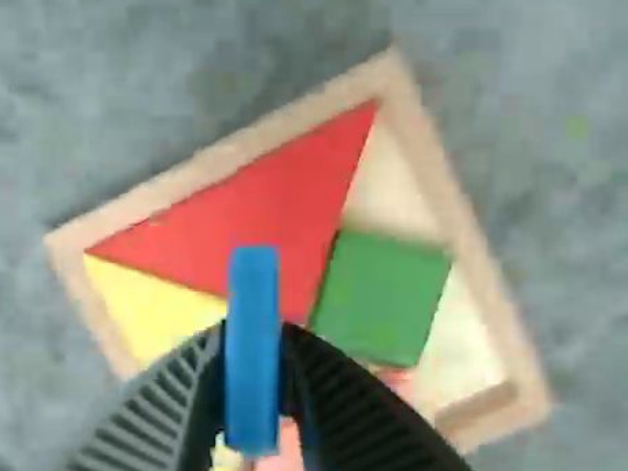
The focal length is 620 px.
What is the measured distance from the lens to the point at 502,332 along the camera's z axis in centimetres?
18.4

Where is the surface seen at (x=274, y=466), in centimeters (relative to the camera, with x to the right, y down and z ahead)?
(-1.3, 7.5, 19.6)

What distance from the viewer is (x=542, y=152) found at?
0.176m

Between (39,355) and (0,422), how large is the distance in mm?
29

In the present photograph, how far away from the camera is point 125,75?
176 mm

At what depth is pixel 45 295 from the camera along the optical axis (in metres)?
0.193

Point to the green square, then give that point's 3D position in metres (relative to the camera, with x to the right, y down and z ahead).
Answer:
(381, 299), at (0.020, 0.019, 0.185)

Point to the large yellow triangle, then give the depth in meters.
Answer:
(147, 312), 0.185 meters

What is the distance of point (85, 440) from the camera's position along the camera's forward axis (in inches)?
3.52

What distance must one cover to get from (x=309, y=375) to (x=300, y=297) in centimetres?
7.3

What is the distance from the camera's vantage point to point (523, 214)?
7.12 inches

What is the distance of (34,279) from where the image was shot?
0.193 metres

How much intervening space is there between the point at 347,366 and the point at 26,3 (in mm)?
137

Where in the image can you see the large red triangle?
[262,208]

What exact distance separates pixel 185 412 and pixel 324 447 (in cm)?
2.2

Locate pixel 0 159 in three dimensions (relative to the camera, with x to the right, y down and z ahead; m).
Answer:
(-0.093, -0.023, 0.185)

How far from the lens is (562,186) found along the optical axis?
17.8cm
